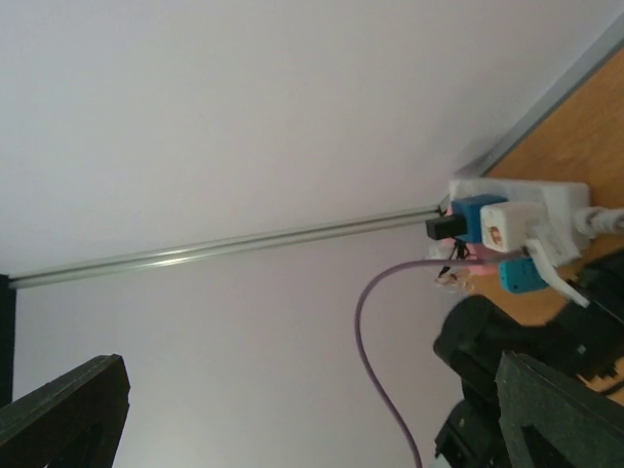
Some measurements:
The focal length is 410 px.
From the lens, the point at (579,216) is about 0.445 meters away.
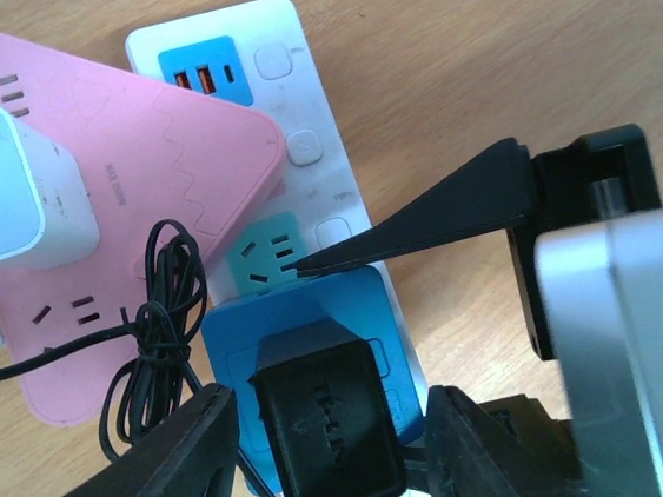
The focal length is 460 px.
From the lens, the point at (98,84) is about 0.167 meters away.
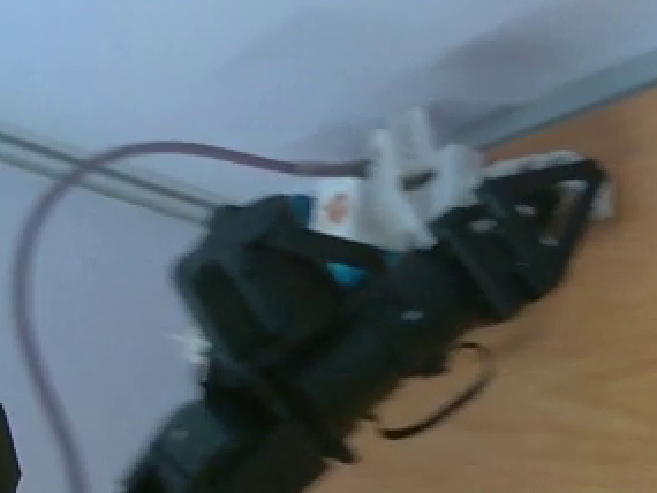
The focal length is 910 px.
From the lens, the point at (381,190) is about 0.513 meters away.
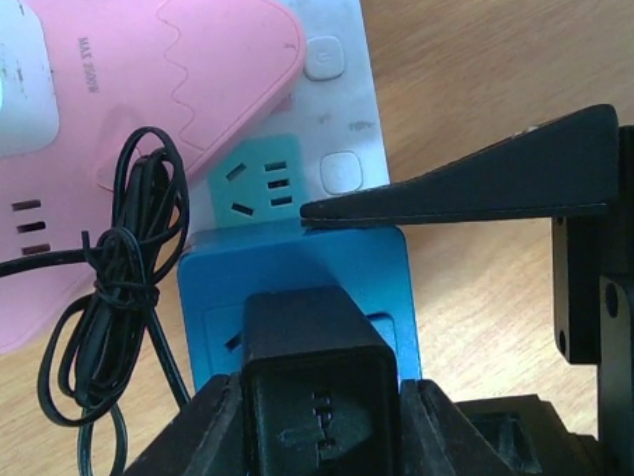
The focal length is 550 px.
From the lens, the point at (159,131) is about 0.150 meters away.
